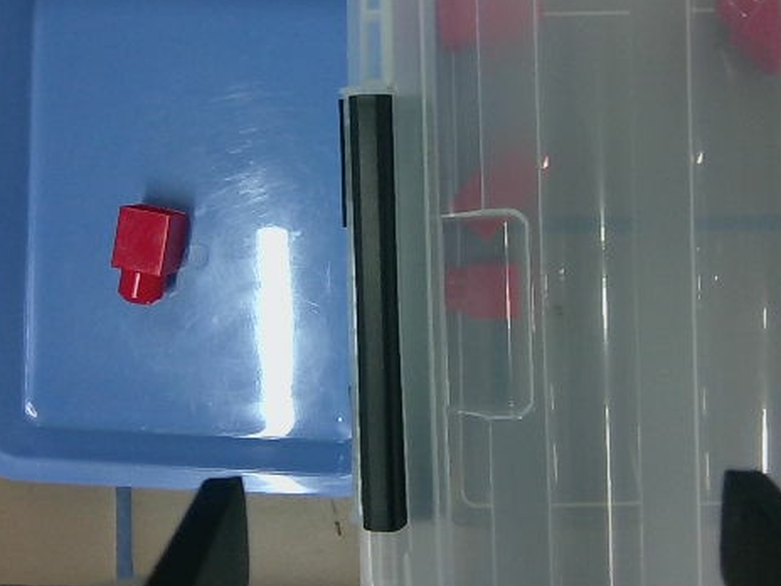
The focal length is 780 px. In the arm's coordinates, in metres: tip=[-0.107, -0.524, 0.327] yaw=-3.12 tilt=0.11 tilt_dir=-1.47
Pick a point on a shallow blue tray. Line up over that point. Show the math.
Shallow blue tray: at (154, 64)
Going straight down, the gripper lands at: (448, 299)
Gap right in the picture: about -0.181 m
Gap up in the picture: about 0.149 m
Picture right, in the arm's axes = (cos(yaw), sin(yaw)) = (cos(-3.12), sin(-3.12)) = (-1.000, -0.022)
Picture up, in the arm's axes = (-sin(yaw), cos(yaw)) = (0.022, -1.000)
Move = gap right * picture right + gap up * picture up = -0.181 * (-1.000, -0.022) + 0.149 * (0.022, -1.000) = (0.184, -0.145) m
Goal = tip + move = (-0.107, -0.524) + (0.184, -0.145) = (0.077, -0.669) m
Length of the move = sqrt(0.184^2 + (-0.145)^2) = 0.234 m
Lined up already (within 0.02 m)? 0.234 >= 0.02, so no
